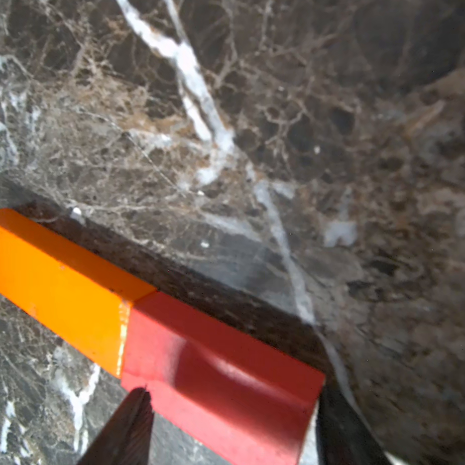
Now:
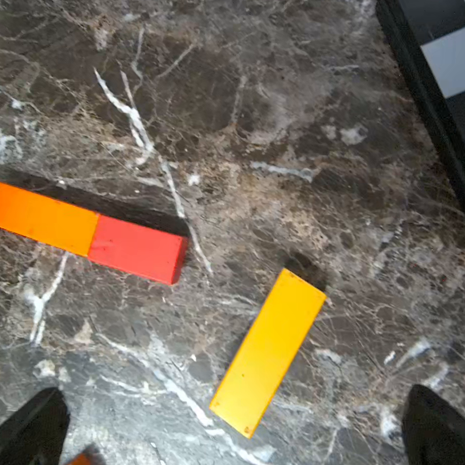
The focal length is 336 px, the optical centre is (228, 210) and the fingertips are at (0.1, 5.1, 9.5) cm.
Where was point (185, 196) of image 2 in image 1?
[316, 272]
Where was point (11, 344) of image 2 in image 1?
[54, 445]
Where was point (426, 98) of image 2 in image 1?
out of view
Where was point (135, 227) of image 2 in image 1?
[206, 330]
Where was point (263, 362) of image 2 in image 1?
out of view
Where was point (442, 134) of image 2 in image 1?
out of view
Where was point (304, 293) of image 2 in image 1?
out of view
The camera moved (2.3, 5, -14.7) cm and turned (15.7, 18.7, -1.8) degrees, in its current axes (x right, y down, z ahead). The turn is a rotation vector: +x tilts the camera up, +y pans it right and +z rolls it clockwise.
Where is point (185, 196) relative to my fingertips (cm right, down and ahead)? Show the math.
In image 1: (316, 272)
Lens distortion: small
With the camera's turn undone = (316, 272) rotated by (-15.7, -18.7, 1.8) degrees = (203, 373)
Parallax in y = 373 - 196 = 177 px
Pixels from centre = 373 - 210 = 163 px
Depth = (focal length × move down - pixels from centre × move ahead) / parallax = (336 × 5 - 163 × (-14.7)) / 177 = (1680 - (-2396.1)) / 177 = 4076.1 / 177 = 23.0 cm
Right of the camera = (x - centre x) × depth / focal length = (185 - 228) × 23.0 / 336 = -2.9 cm
Down from the camera = (y - centre y) × depth / focal length = (196 - 210) × 23.0 / 336 = -1.0 cm
From the fingertips = (right, down, depth) - fingertips = (-2.9, -1.0, 23.0) - (0.1, 5.1, 9.5) = (-3.0, -6.1, 13.5) cm
Would the fingertips close on that exact spot? no
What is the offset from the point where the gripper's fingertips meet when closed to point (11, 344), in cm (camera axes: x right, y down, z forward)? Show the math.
In image 1: (54, 445)
Lens distortion: small
With the camera's turn undone = (54, 445) rotated by (-15.7, -18.7, 1.8) degrees = (-254, 748)
Parallax in y = 748 - 344 = 404 px
Pixels from centre = 748 - 210 = 538 px
Depth = (focal length × move down - pixels from centre × move ahead) / parallax = (336 × 5 - 538 × (-14.7)) / 404 = (1680 - (-7908.6)) / 404 = 9588.6 / 404 = 23.7 cm
Right of the camera ≈ -15.3 cm
Down from the camera ≈ 8.8 cm
From the fingertips = (right, down, depth) - fingertips = (-15.3, 8.8, 23.7) - (0.1, 5.1, 9.5) = (-15.4, 3.7, 14.2) cm
Would the fingertips close on that exact spot? no
